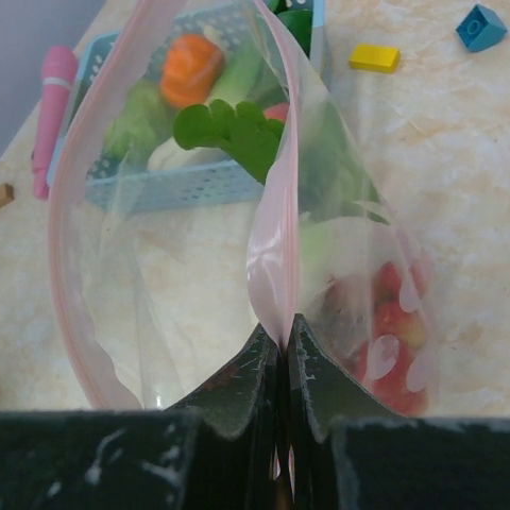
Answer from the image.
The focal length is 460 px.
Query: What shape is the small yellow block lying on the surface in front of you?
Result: Rectangular
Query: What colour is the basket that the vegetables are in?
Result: Light blue
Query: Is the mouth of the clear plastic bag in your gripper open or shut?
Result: Open
Query: How long is the orange fruit near column 190, row 64 in actual size? [millimetres]
Result: 77 millimetres
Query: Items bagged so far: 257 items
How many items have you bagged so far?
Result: 257 items
Query: Find the true width of the orange fruit near column 190, row 64. [millimetres]
Result: 54 millimetres
